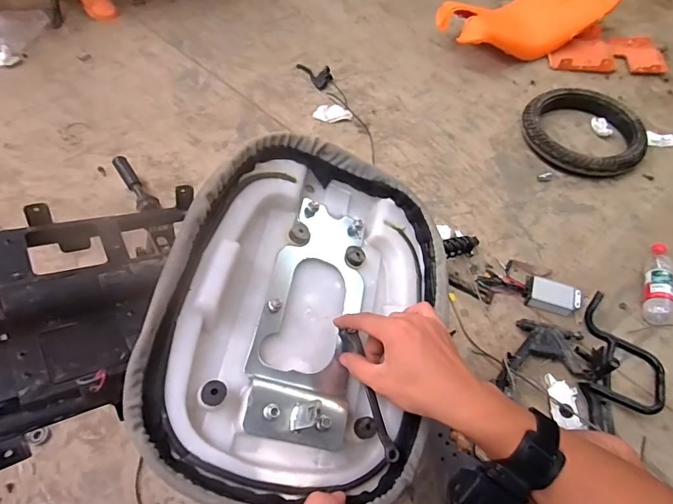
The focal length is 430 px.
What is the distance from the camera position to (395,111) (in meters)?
1.405

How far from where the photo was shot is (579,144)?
1.277m

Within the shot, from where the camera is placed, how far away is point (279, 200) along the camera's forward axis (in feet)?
1.511

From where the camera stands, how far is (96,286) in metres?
0.410

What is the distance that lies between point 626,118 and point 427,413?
4.268 feet

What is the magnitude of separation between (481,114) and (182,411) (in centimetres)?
133.0

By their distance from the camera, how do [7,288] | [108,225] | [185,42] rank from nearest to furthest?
1. [7,288]
2. [108,225]
3. [185,42]

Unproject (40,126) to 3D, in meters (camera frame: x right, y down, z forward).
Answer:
(-0.833, -0.349, 1.344)

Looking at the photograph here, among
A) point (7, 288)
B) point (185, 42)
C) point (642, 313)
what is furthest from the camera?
point (185, 42)

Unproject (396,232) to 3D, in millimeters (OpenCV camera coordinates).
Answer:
(71, -22, 501)

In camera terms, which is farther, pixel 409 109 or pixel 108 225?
pixel 409 109

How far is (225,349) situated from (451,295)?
0.719 m

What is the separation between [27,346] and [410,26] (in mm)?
1676

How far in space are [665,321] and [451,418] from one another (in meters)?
0.890

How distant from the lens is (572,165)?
1195 mm

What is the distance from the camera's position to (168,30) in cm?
164.4

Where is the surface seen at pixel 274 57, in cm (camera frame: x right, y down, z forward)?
(-20.6, -66.5, 157.1)

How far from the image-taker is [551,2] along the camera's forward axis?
1399 mm

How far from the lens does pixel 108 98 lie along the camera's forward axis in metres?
1.424

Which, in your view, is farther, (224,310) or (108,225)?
(108,225)

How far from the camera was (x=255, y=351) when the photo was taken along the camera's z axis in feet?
1.302

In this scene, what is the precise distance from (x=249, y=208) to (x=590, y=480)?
380 millimetres

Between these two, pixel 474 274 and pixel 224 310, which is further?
pixel 474 274
